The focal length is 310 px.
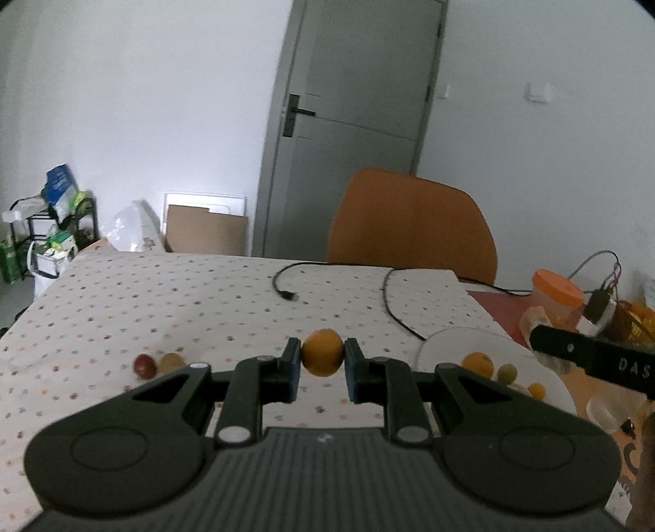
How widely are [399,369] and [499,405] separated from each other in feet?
0.132

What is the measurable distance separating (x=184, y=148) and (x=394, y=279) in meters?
1.447

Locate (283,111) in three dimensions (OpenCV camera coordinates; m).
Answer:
(-0.220, -0.856, 1.444)

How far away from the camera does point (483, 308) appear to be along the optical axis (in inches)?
19.26

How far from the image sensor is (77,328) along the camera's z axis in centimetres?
26.5

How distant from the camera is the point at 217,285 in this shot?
412 mm

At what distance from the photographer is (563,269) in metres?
0.765

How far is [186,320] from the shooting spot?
0.331 metres

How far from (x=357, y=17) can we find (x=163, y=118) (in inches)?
47.76

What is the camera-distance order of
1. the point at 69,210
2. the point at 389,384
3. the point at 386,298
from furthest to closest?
the point at 69,210 → the point at 386,298 → the point at 389,384

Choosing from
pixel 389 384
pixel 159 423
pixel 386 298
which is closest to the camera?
pixel 159 423

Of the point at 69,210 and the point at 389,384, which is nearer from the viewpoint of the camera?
the point at 389,384

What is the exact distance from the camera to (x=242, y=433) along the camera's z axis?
0.198 ft

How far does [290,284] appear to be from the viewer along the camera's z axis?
452 mm

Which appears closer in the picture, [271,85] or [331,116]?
[271,85]

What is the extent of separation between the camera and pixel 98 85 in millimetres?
1114

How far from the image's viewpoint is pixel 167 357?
9.85 inches

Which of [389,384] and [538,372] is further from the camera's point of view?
[538,372]

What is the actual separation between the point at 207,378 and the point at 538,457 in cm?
9.6

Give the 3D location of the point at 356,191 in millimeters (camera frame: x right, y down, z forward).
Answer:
(73, -191, 692)

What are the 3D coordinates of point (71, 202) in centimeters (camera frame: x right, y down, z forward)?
(-143.6, -40.2, 123.9)

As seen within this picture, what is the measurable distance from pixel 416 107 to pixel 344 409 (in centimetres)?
178.0

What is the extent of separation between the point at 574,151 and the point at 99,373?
123.6 centimetres
